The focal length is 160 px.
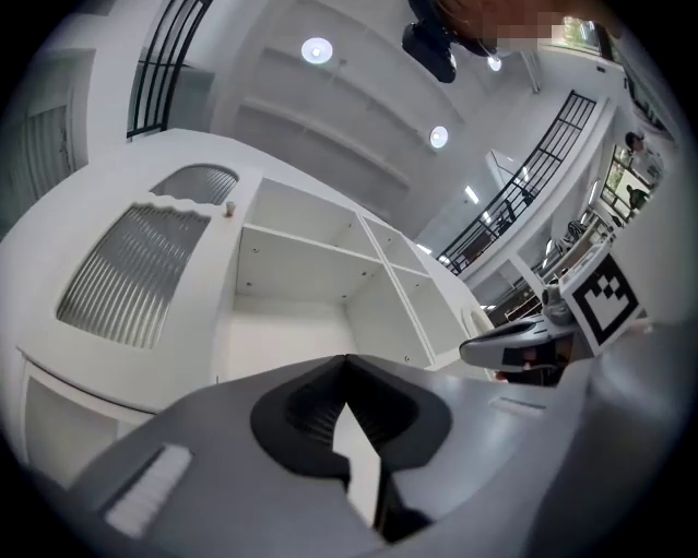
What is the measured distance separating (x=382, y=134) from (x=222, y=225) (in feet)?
14.573

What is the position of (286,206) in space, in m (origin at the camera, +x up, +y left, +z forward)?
(0.274, 0.237, 0.572)

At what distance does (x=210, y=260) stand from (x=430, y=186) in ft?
17.442

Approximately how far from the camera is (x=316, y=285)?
0.493m

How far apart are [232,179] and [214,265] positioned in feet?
1.156

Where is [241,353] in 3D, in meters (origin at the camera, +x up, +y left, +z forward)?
(-0.187, 0.266, 0.349)

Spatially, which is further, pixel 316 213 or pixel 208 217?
pixel 316 213

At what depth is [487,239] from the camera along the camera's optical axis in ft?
10.967

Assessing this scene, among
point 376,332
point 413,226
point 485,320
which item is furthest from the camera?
point 413,226

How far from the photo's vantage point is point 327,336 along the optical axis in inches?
20.02

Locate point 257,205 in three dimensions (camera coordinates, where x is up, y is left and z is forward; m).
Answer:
(0.270, 0.339, 0.531)

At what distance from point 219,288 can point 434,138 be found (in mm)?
4990

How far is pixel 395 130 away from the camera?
2.990m

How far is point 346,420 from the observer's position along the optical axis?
1.168 ft

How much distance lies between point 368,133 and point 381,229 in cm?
384.9

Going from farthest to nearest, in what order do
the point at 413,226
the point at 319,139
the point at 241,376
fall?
1. the point at 413,226
2. the point at 319,139
3. the point at 241,376

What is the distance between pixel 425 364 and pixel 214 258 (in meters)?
0.447

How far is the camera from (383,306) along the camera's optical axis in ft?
1.529

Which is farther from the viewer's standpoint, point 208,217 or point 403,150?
point 403,150

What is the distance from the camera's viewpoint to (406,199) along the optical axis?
14.201 feet

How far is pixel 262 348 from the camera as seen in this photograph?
384 mm

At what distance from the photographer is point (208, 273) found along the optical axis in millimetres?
181

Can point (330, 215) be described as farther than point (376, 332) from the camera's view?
Yes
